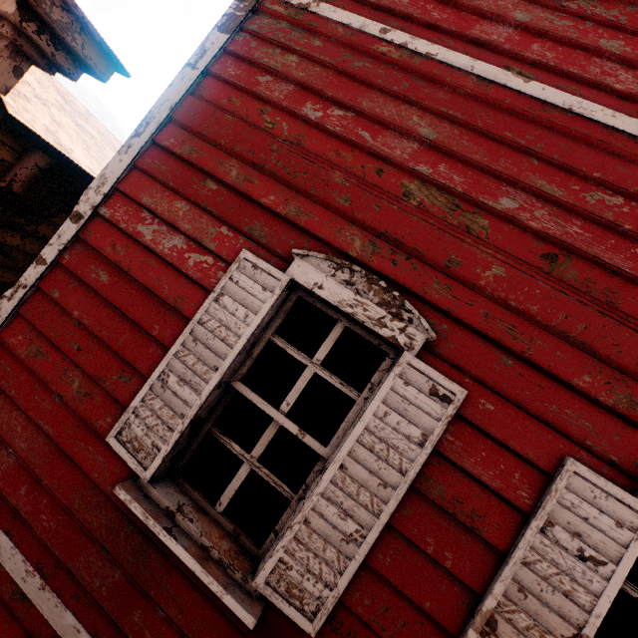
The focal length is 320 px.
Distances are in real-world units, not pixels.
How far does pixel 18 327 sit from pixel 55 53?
90.4 inches

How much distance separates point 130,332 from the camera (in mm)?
2016

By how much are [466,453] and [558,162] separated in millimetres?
1689

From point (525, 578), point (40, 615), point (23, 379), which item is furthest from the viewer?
point (23, 379)

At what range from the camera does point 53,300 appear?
2154mm

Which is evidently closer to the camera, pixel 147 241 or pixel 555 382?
pixel 555 382

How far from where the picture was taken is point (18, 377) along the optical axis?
207 cm

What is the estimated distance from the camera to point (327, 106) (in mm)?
2131

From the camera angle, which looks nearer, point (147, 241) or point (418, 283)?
point (418, 283)

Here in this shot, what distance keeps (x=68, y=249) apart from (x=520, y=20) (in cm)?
335

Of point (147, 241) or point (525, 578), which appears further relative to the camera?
point (147, 241)

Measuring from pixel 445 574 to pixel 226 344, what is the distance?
1585 millimetres

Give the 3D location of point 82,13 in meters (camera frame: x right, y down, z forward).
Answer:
(-1.85, -2.39, 2.49)

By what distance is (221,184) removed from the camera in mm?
2137

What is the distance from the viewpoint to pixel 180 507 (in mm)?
1719

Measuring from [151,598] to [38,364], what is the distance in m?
1.55

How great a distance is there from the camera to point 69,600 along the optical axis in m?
1.74

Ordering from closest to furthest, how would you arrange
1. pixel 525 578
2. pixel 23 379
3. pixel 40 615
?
pixel 525 578 → pixel 40 615 → pixel 23 379

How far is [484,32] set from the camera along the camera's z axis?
6.77 feet

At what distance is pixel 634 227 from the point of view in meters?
1.68

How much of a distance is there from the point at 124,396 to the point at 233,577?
3.82 ft

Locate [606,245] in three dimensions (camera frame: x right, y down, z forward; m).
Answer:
(1.52, -0.39, 1.69)

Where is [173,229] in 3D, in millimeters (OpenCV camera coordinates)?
(-965, -594, 2123)
